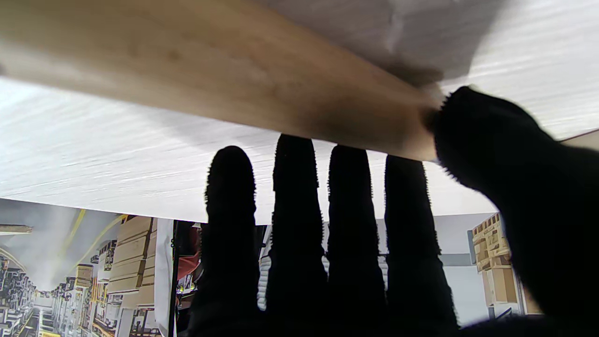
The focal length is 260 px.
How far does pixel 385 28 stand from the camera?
7.3 centimetres

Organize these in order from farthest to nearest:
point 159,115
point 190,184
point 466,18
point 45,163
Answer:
point 190,184 > point 45,163 > point 159,115 > point 466,18

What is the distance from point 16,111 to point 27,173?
0.124 metres

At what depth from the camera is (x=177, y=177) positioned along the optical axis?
0.211 meters

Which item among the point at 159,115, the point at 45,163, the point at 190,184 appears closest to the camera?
the point at 159,115

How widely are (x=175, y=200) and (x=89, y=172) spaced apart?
129 mm

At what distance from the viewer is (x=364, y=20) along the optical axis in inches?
2.76

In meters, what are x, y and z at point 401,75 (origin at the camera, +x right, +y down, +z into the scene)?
(0.035, -0.033, 0.093)

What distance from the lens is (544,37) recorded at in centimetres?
7.7

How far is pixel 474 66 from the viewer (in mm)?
89

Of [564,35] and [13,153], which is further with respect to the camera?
[13,153]

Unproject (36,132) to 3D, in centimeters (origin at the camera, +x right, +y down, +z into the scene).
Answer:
(-13.6, -1.7, 12.6)

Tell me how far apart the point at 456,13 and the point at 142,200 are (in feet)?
1.145

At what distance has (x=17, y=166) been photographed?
17.1 centimetres

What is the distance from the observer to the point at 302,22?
0.070 metres

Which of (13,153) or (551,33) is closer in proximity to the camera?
(551,33)

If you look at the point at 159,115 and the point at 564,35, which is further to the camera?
the point at 159,115

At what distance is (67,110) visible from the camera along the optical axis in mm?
107

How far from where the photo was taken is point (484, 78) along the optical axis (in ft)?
0.313

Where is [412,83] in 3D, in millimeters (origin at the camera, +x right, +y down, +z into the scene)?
(40, -32, 98)
